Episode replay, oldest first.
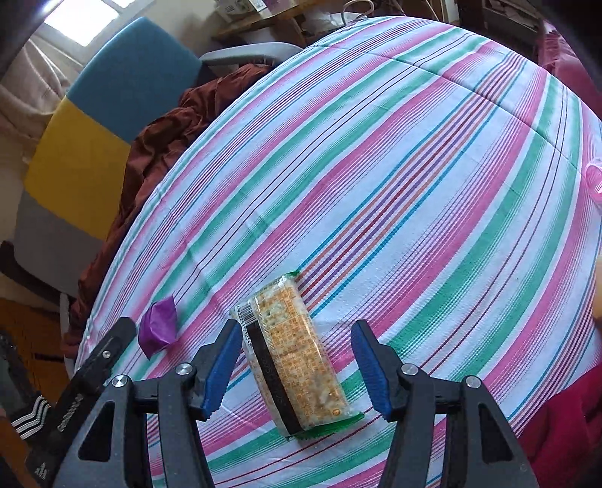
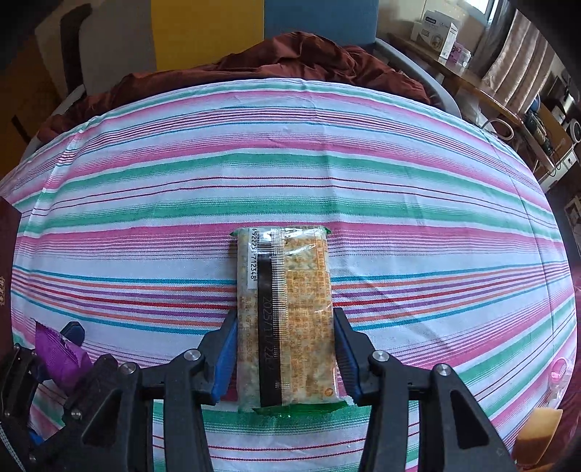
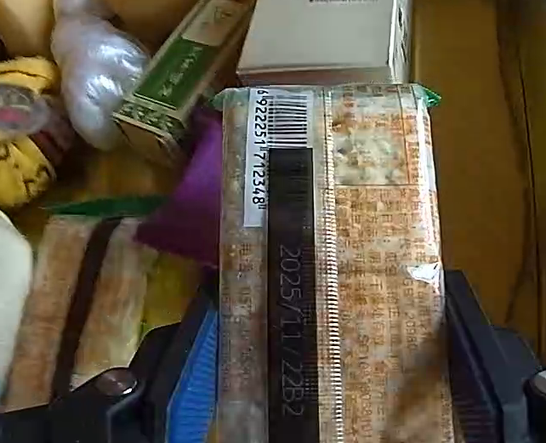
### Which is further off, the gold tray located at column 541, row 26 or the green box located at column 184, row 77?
the green box

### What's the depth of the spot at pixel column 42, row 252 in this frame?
I'd estimate 7.3 inches.

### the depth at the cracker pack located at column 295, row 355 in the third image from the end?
Around 5.0 inches.

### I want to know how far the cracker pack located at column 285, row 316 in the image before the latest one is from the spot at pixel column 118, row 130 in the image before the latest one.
Looks like 11.2 inches.

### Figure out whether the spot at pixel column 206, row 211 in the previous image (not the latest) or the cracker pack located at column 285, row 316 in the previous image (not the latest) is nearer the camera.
The cracker pack located at column 285, row 316 in the previous image (not the latest) is in front.

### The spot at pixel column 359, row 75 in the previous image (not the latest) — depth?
Roughly 13.7 inches from the viewpoint.

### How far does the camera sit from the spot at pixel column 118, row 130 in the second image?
Roughly 7.2 inches from the viewpoint.

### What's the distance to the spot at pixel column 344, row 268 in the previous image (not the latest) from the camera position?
Maybe 5.3 inches.

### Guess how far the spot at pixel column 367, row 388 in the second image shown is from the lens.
Its depth is about 2.5 inches.

